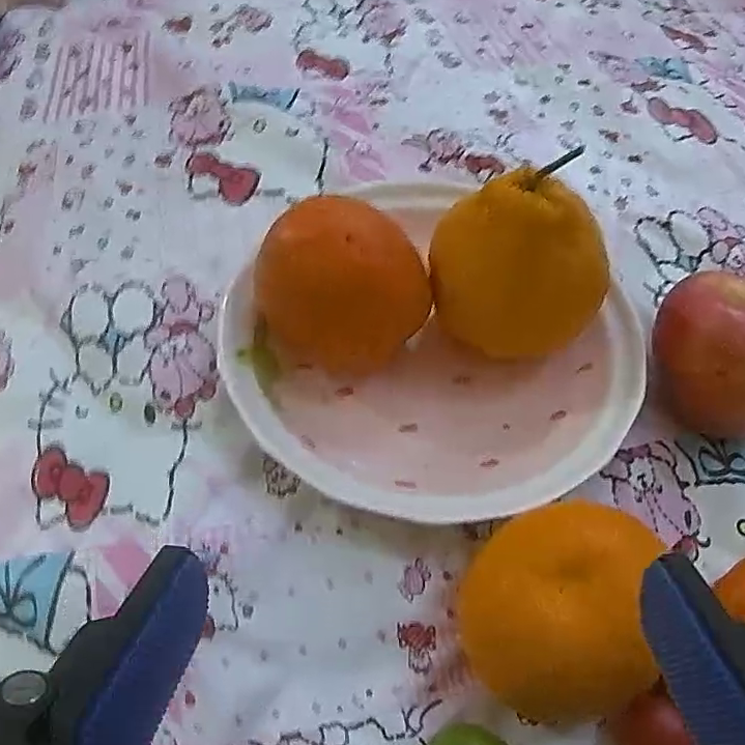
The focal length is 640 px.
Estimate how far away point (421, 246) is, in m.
0.343
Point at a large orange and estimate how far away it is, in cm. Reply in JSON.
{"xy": [552, 591], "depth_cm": 19.5}
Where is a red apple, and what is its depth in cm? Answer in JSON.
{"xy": [731, 343], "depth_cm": 25.7}
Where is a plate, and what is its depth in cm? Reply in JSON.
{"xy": [449, 436], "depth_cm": 28.8}
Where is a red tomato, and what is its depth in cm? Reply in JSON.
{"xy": [651, 736], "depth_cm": 20.1}
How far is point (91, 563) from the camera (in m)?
0.226
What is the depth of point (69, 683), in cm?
7.0
